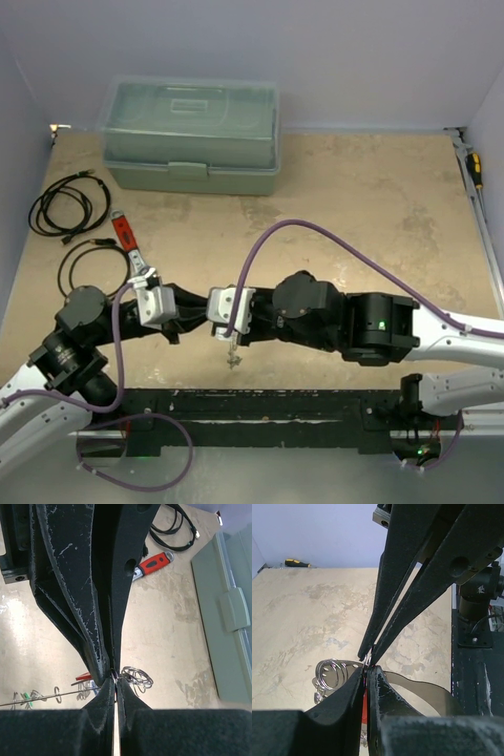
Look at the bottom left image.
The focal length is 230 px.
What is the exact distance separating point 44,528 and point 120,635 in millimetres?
77

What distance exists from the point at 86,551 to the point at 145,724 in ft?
0.283

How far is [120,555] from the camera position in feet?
0.364

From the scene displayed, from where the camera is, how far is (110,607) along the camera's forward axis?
12.7 cm

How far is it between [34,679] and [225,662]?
0.425m

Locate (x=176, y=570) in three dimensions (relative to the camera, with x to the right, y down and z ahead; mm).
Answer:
(136, -161, 627)

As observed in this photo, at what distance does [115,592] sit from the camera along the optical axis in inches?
4.87

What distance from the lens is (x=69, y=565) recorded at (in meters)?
0.100

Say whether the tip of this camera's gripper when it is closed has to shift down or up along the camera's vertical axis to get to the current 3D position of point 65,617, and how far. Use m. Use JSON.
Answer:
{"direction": "up", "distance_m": 0.046}

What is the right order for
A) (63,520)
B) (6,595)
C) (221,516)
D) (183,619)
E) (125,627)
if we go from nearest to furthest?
1. (63,520)
2. (6,595)
3. (125,627)
4. (183,619)
5. (221,516)

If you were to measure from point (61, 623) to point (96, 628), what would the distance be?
39 mm

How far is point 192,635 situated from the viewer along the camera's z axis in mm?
589

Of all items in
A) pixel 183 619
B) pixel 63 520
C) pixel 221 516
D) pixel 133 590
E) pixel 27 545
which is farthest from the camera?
pixel 221 516

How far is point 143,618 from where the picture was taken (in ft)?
1.730

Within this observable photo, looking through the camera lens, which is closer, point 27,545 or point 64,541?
point 64,541

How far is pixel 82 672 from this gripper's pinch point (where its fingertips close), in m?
0.290

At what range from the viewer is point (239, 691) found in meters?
0.511

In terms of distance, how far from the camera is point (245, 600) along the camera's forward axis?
51.0cm

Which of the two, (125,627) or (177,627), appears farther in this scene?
(177,627)

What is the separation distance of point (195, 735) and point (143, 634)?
485 mm

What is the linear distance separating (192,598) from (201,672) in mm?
200

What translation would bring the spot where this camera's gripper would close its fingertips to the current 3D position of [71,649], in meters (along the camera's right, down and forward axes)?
(-0.096, -0.002, 0.279)

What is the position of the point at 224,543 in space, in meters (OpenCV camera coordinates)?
(0.240, -0.210, 0.560)

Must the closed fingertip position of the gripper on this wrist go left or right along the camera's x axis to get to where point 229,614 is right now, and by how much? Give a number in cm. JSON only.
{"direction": "right", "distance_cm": 24.0}

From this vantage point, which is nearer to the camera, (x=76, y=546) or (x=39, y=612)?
(x=76, y=546)

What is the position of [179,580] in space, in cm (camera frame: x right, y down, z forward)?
(14.4, -13.4, 62.2)

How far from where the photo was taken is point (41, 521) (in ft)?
0.272
